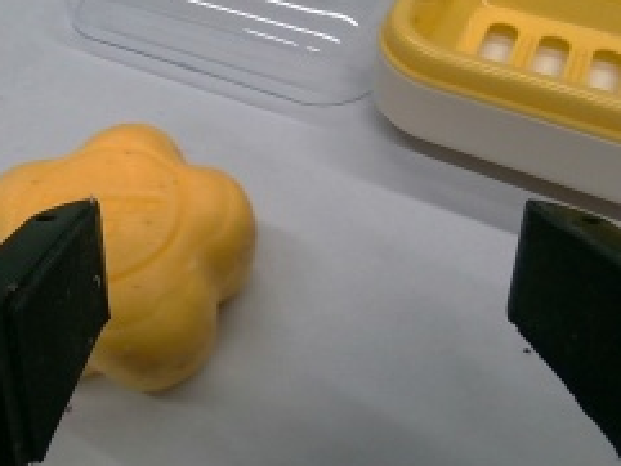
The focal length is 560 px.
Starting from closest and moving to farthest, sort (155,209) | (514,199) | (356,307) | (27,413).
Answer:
1. (27,413)
2. (155,209)
3. (356,307)
4. (514,199)

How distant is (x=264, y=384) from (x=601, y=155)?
10.0 centimetres

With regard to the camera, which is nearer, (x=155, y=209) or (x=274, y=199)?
(x=155, y=209)

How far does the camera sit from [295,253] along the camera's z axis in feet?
0.505

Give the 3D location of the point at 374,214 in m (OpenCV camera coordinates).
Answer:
(0.018, -0.005, 0.162)

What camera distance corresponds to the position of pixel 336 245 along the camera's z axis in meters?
0.156

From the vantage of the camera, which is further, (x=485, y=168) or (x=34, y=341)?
(x=485, y=168)

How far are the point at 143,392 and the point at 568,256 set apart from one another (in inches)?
3.73

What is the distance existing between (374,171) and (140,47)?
0.340 ft

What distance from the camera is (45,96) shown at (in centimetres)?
18.8

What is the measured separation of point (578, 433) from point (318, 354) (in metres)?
0.059

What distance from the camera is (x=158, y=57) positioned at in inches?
7.92

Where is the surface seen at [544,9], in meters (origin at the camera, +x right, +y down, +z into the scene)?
(0.081, -0.079, 0.200)

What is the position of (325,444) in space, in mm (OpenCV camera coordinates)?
(3, 46, 125)

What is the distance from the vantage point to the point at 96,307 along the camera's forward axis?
0.089m

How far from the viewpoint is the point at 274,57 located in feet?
0.663

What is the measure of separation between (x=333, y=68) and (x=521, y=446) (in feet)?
0.435

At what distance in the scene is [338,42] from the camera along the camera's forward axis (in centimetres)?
20.7

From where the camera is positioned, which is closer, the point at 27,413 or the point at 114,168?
the point at 27,413

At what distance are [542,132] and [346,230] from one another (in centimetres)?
5.6

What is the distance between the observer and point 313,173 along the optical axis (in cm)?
17.1

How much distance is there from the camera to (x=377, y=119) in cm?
18.5

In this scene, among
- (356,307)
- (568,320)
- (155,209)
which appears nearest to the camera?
(568,320)
